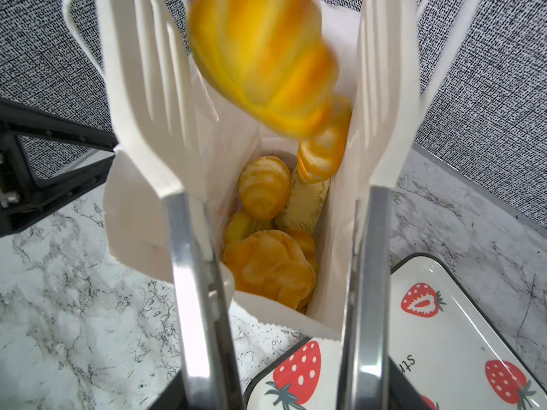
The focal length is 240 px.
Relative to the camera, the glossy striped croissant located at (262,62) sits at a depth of 10.5 centimeters.
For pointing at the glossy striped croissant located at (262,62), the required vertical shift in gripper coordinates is up.
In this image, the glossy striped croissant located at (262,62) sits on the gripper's left.
